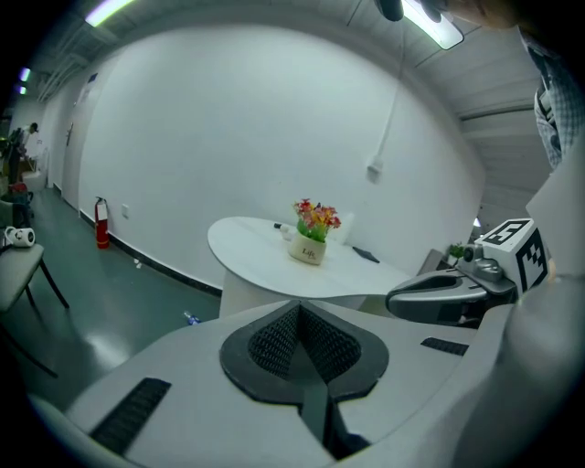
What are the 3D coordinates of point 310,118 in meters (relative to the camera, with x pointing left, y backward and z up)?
(-0.079, -0.684, 0.687)

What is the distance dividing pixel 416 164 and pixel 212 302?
190.3 cm

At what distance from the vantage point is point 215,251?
0.299m

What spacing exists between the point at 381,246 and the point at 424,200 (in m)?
0.558

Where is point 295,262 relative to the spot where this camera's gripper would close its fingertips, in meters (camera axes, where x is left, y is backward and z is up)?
(0.012, -0.303, -0.036)

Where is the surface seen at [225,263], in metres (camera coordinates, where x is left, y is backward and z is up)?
(0.155, -0.275, -0.066)

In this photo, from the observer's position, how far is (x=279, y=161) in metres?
0.747

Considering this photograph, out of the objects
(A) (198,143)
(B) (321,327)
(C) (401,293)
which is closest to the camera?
(B) (321,327)

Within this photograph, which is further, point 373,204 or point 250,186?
point 373,204

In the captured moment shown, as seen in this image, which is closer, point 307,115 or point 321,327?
point 321,327

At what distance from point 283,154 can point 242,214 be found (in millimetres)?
436

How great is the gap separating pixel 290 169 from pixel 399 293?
0.793 m

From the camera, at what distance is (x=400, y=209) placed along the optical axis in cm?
89.5

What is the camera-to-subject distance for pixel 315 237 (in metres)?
0.427

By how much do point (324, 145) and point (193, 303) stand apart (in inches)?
54.90

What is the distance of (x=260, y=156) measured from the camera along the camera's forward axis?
0.729 meters

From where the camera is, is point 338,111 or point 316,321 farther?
point 338,111

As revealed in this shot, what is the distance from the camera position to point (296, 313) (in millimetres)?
97

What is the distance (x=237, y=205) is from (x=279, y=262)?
58.2 centimetres

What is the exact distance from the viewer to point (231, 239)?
0.392 meters

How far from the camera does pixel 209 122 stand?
629 millimetres

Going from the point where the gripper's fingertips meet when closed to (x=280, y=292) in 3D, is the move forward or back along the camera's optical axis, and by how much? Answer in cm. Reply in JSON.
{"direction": "forward", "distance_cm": 15.4}

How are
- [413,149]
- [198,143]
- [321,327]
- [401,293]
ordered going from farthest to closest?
[413,149] > [198,143] > [401,293] > [321,327]

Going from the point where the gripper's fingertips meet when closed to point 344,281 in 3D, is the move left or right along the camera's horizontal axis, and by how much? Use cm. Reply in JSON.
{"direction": "right", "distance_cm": 13.9}

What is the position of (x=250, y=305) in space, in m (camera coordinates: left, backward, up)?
(0.136, -0.369, -0.214)

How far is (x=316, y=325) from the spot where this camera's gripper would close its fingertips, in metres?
0.029

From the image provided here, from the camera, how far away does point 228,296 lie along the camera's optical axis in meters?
0.458
